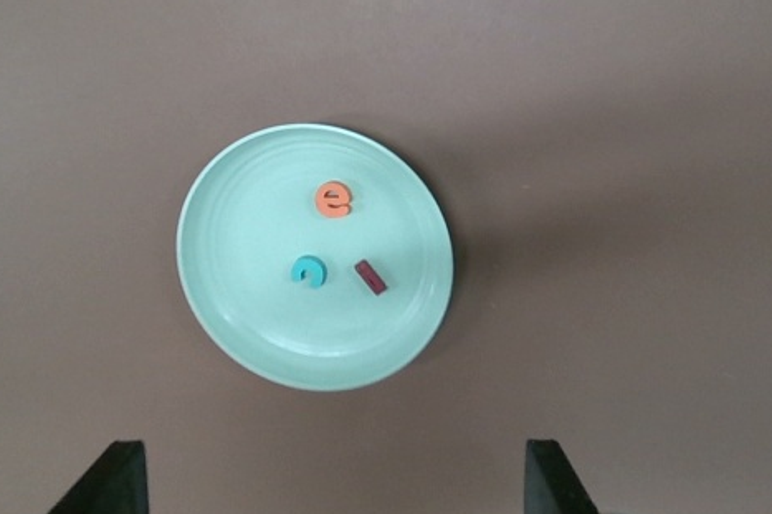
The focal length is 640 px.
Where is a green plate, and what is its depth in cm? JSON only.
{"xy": [250, 220], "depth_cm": 46.8}
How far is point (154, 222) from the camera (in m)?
0.48
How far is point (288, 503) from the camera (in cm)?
53.6
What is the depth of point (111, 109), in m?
0.47
